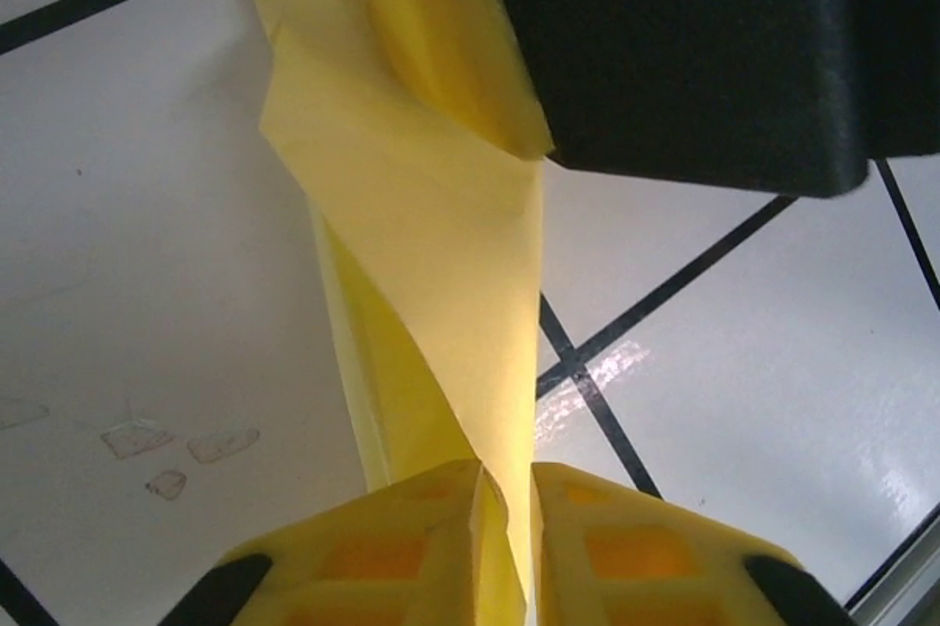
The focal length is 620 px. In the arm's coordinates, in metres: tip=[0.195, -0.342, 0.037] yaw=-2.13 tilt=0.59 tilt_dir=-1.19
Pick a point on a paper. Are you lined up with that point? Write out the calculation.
Paper: pixel (423, 248)
Spot straight below the gripper: (470, 461)
Gap right in the image ≈ -0.008 m
Gap up in the image ≈ 0.037 m
Image right, in the arm's axes = (cos(yaw), sin(yaw)) = (cos(-2.13), sin(-2.13)) = (-0.531, -0.848)
Image up, in the arm's axes = (-sin(yaw), cos(yaw)) = (0.848, -0.531)
Move = gap right × image right + gap up × image up = -0.008 × (-0.531, -0.848) + 0.037 × (0.848, -0.531) = (0.036, -0.013) m
Target = tip + move = (0.195, -0.342) + (0.036, -0.013) = (0.231, -0.355) m
Distance to move = √(0.036² + (-0.013)²) = 0.038 m
Lined up (within 0.02 m)? 0.038 ≥ 0.02, so no
